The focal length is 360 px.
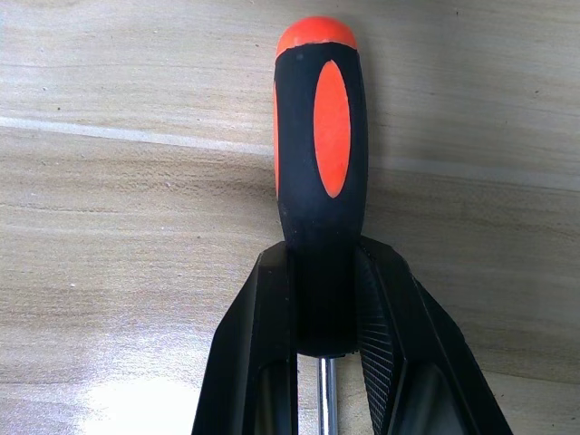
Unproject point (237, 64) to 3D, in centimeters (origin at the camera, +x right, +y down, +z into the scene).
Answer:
(-1.7, -5.2, 11.9)

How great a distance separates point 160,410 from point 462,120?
0.137 meters

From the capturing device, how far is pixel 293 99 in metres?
0.088

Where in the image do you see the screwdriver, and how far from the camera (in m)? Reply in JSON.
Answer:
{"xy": [321, 172], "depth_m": 0.086}

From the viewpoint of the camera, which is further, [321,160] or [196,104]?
[196,104]

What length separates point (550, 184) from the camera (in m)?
0.117

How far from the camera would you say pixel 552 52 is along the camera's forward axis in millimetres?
121

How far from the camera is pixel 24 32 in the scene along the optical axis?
4.85 inches

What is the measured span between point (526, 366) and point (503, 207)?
5.1 cm

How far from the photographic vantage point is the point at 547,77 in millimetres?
120

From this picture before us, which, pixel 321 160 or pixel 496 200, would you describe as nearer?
pixel 321 160

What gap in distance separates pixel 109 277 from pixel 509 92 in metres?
0.147

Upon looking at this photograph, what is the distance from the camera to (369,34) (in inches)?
4.66

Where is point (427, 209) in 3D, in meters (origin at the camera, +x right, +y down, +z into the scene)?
(0.045, -0.003, 0.116)

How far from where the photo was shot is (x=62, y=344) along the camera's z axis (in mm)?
114

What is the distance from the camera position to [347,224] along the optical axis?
8.7 centimetres

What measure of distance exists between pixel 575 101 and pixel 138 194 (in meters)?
0.150
